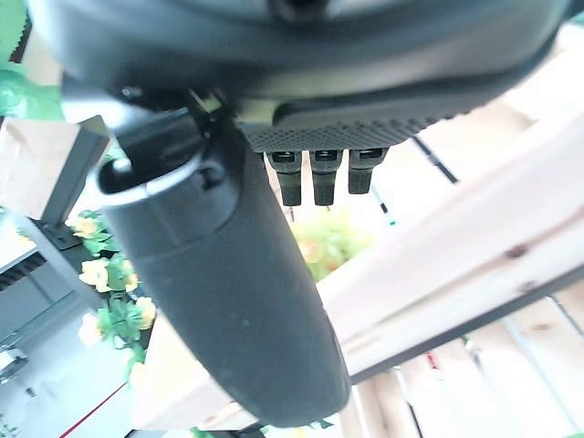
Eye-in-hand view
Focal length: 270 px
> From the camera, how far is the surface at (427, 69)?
4.7 cm
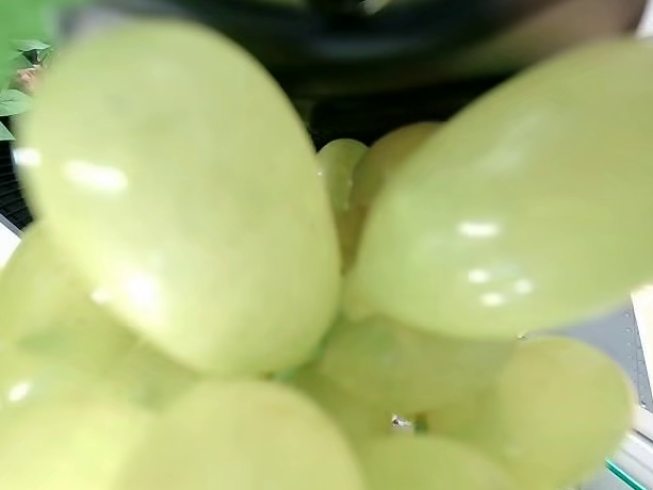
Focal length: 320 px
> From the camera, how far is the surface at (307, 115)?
6.3 cm
